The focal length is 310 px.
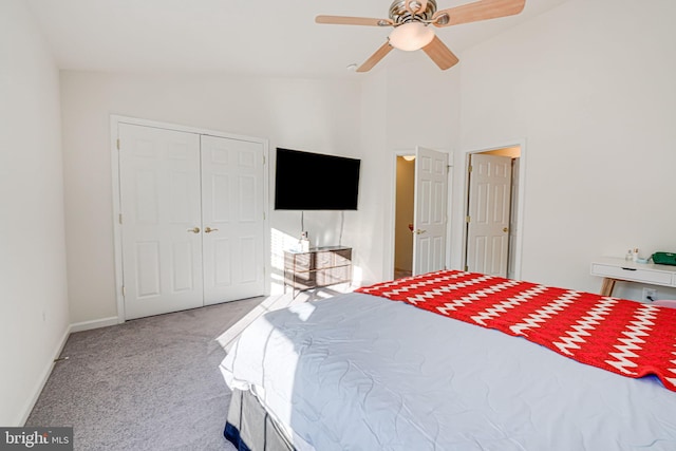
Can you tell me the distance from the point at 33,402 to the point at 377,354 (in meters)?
2.26

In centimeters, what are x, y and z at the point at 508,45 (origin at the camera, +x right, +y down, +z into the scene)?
(199, -209, 356)

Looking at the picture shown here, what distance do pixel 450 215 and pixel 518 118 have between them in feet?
4.60

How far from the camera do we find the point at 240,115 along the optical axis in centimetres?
379

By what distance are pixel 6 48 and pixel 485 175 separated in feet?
15.1

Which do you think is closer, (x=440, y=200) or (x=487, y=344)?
(x=487, y=344)

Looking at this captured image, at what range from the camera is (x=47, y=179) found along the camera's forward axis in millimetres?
2352

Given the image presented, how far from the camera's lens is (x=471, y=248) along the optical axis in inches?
164

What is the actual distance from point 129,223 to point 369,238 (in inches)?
116

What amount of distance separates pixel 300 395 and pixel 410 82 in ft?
13.5

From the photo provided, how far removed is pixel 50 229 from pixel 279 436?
8.15 ft

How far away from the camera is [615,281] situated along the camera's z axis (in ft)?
9.06

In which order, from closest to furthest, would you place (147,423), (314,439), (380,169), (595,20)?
(314,439) < (147,423) < (595,20) < (380,169)

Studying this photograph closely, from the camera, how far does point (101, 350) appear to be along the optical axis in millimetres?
2600

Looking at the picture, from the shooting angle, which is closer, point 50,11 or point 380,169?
point 50,11

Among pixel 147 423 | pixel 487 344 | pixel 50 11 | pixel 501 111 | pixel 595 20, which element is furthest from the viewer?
pixel 501 111

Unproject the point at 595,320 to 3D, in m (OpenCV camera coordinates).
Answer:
(1.23, 0.45, 1.46)

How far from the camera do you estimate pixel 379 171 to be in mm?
4355

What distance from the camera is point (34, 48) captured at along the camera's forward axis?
2.10 meters

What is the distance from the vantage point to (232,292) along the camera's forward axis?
12.7 feet

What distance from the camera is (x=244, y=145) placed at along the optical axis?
3834mm

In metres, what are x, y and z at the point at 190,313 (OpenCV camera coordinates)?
(-1.67, 0.99, 3.46)
